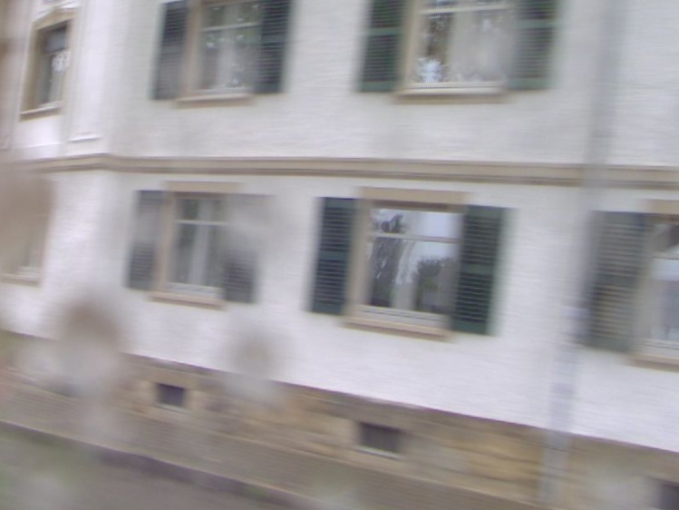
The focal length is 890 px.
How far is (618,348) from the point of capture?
10801mm

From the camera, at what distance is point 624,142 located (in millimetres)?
11205

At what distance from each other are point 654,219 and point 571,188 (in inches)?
38.5

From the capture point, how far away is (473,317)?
37.8ft

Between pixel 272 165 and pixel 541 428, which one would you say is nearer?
pixel 541 428

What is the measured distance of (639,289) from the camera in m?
10.8

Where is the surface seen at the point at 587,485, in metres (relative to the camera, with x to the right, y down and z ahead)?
(2.77, 2.54, 10.75)

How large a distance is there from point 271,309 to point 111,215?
348cm

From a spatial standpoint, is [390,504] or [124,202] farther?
[124,202]

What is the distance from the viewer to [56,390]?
14.1 metres

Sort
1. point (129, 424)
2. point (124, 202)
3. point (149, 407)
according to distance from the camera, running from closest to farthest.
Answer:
point (129, 424)
point (149, 407)
point (124, 202)

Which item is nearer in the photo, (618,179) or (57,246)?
(618,179)

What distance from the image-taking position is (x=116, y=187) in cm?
1431

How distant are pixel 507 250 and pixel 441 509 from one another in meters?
3.31

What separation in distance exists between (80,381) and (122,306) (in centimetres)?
137

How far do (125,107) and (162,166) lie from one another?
1357 mm

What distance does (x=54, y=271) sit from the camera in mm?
14765

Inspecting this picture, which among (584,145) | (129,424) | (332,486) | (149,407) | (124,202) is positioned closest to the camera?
(332,486)

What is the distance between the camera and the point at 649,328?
10877mm

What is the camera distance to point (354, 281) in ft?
40.0

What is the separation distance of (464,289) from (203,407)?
4.07 meters

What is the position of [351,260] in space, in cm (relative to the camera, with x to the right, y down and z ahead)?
(12, 9, 1219)

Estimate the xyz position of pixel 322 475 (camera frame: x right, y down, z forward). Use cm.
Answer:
(-21, 248, 1045)
